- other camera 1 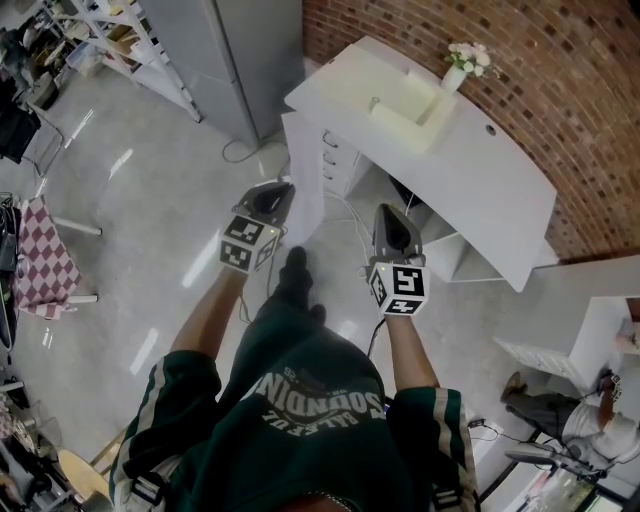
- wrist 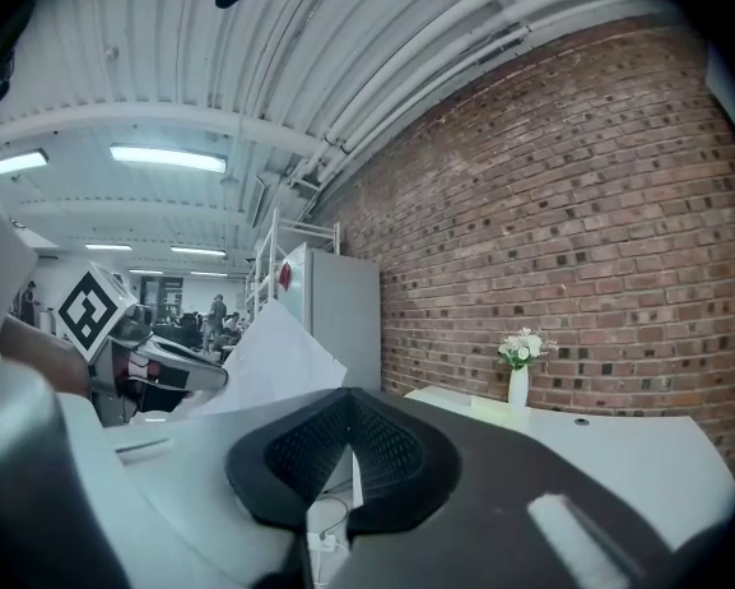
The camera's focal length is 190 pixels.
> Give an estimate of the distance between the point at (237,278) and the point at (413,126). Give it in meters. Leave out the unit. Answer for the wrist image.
5.38
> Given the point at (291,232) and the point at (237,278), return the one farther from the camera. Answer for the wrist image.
point at (237,278)
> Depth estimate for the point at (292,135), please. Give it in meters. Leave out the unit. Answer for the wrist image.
1.42
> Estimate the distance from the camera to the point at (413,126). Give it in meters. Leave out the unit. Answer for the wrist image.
1.18
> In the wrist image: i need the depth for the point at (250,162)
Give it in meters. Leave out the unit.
1.80
